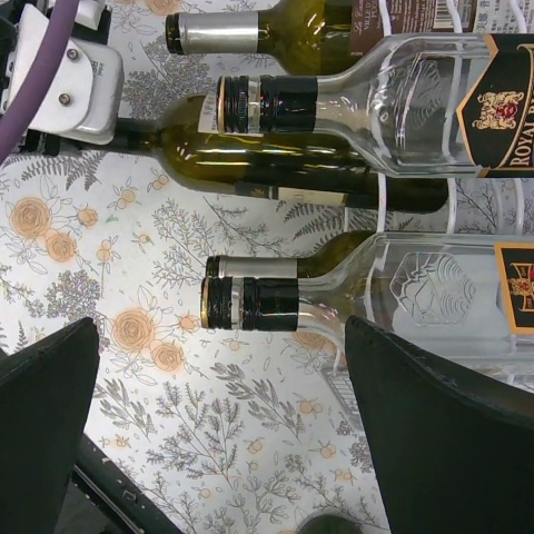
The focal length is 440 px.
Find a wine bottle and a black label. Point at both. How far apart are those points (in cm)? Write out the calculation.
Wine bottle: at (315, 266), depth: about 32.1 cm
Black label: at (517, 114), depth: about 19.7 cm
Gap across the image: about 9.6 cm
Depth gap = 32.1 - 19.7 = 12.4 cm
Total distance = sqrt(gap across the image^2 + depth gap^2) = sqrt(9.6^2 + 12.4^2) = 15.7 cm
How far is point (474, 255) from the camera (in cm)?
20.8
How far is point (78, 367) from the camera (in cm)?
12.8
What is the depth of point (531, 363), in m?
0.206
